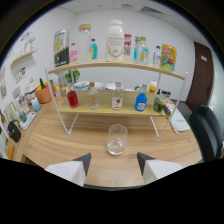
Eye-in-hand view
From this vantage point, how far off is the wooden table at pixel x=55, y=145?
Close to 0.348 m.
Give me the depth of the large white jar at pixel x=114, y=41.
0.173 m or so.
As seen in the photo, which lies farther from the camera: the spot at x=118, y=66 or the blue-liquid bottle at pixel x=141, y=101?
The blue-liquid bottle at pixel x=141, y=101 lies farther out.
